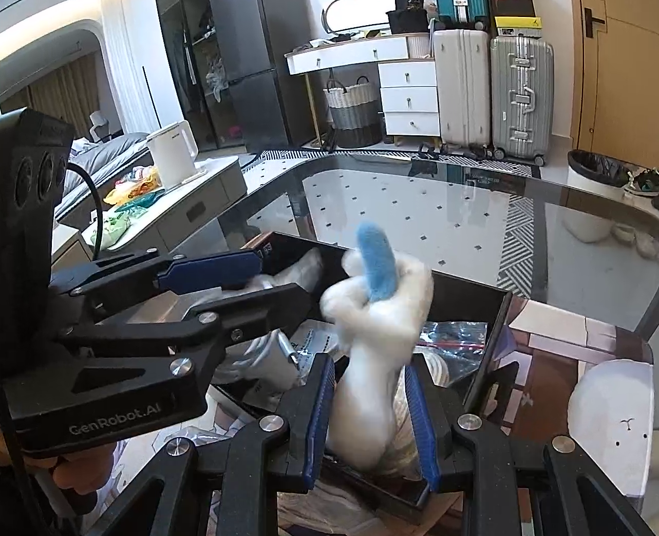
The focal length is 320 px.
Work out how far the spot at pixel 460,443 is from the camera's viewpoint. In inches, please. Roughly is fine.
The depth is 3 inches.

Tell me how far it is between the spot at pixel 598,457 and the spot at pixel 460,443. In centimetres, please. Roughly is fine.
Looks like 15 centimetres.

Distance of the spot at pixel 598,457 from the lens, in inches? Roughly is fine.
4 inches or so.

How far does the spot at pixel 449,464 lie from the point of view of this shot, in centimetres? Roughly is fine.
6 centimetres.

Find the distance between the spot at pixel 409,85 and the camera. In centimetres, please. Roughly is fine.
The camera is 158 centimetres from the spot at pixel 409,85.

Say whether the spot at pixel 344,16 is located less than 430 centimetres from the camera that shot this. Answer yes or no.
Yes

